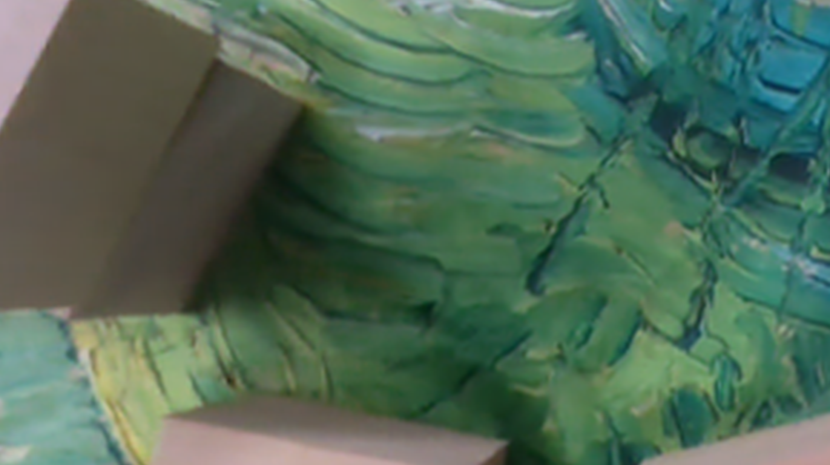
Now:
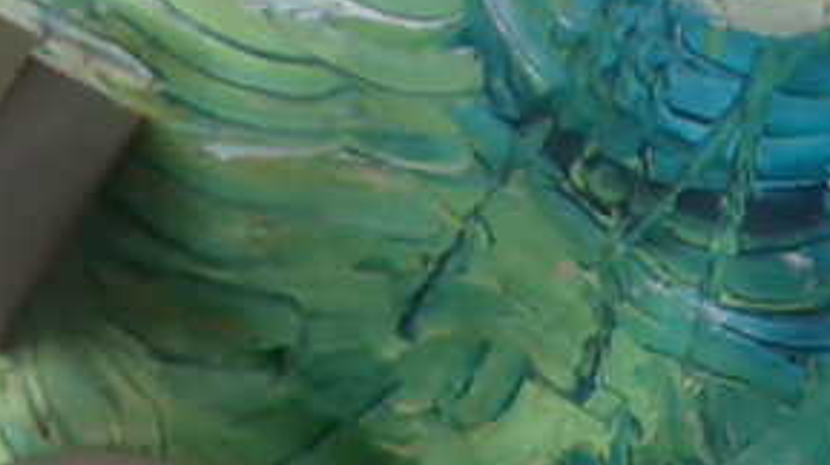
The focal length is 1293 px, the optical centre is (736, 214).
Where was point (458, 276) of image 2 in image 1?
[577, 238]
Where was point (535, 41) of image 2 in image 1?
[639, 24]
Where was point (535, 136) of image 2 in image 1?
[641, 110]
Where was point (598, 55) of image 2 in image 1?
[696, 35]
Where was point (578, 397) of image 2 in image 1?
[685, 343]
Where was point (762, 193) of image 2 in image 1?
out of view
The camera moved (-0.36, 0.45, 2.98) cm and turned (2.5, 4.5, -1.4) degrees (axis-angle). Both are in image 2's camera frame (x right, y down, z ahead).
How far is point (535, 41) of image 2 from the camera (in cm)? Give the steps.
Match in image 1: (639, 24)
Lens distortion: small
With the camera's turn undone = (639, 24) rotated by (-2.5, -4.5, 1.4) degrees = (541, 76)
Disparity in y = 76 - 41 = 35 px
Pixels from centre = 76 - 214 = -138 px
Depth = (focal length * move down - pixels from centre * move ahead) / disparity = (1293 * 0.45 - (-138) * 2.98) / 35 = (581.85 - (-411.24)) / 35 = 993.09 / 35 = 28.4 cm
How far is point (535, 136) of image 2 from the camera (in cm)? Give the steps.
Match in image 1: (641, 110)
Lens distortion: small
With the camera's turn undone = (641, 110) rotated by (-2.5, -4.5, 1.4) degrees = (540, 162)
Disparity in y = 162 - 136 = 26 px
Pixels from centre = 162 - 214 = -52 px
Depth = (focal length * move down - pixels from centre * move ahead) / disparity = (1293 * 0.45 - (-52) * 2.98) / 26 = (581.85 - (-154.96)) / 26 = 736.81 / 26 = 28.3 cm
